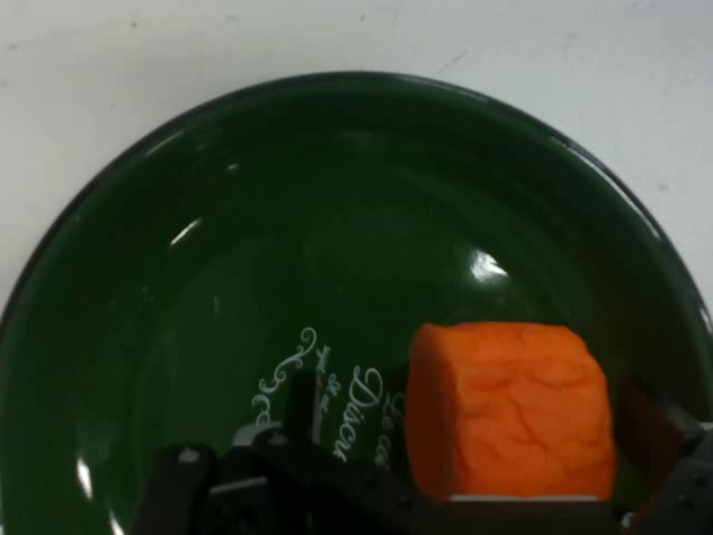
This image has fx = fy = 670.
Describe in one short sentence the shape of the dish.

The dish is round.

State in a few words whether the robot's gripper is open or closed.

It is open.

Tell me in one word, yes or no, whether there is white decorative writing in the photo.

Yes

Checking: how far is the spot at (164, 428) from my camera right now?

Approx. 22.6 centimeters.

